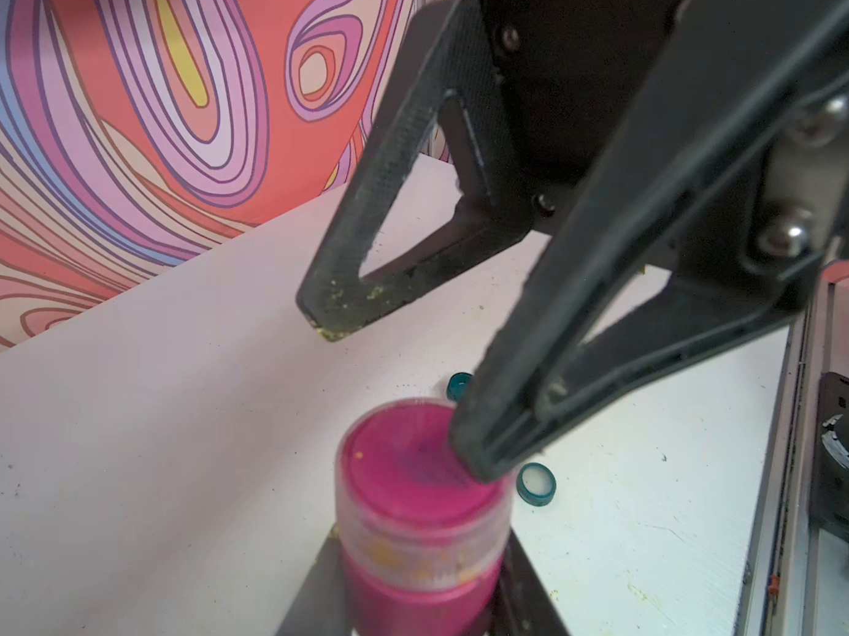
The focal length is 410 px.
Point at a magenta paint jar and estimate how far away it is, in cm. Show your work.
Position in the image: (422, 520)
Endpoints: (339, 536), (508, 531)
Span in pixels = √((508 - 339)² + (536 - 531)²) = 169 px
Physical span ≈ 3.1 cm
Distance from the camera = focal length × physical span / span in pixels = 410 × 3.1 / 169 = 7.5 cm
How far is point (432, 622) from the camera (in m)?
0.07
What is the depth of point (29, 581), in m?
0.31
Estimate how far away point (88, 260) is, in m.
0.52
